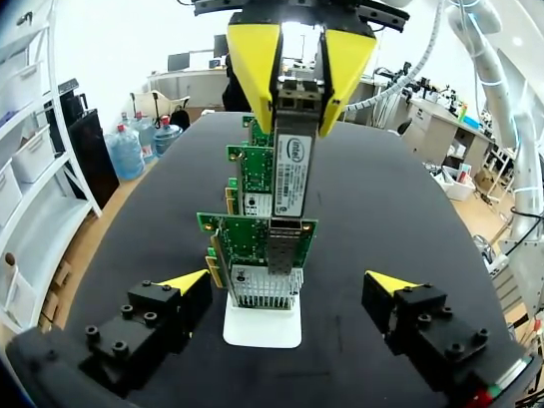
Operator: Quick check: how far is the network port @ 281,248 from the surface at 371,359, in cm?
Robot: ~18.4 centimeters
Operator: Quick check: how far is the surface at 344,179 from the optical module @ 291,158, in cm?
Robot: ~35.7 centimeters
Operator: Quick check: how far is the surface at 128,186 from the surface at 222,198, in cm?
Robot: ~164.0 centimeters
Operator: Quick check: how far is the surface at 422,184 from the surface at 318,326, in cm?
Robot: ~42.1 centimeters
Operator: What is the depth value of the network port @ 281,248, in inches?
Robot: ~4.2 inches
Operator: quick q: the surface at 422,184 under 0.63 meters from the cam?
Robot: yes
